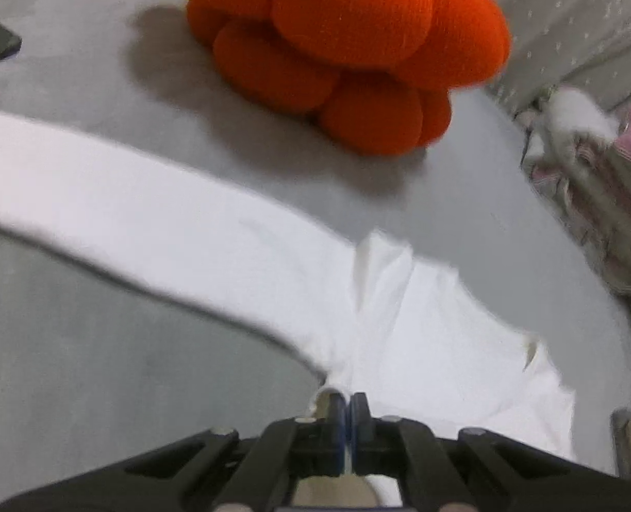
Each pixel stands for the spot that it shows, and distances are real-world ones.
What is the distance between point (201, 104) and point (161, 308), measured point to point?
Just about 19.3 cm.

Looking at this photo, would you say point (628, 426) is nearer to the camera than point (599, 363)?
yes

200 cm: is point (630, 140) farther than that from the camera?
no

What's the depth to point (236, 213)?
About 25.1 cm from the camera.

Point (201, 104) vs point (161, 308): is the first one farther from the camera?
yes

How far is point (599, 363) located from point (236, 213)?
Just about 60.1 cm.

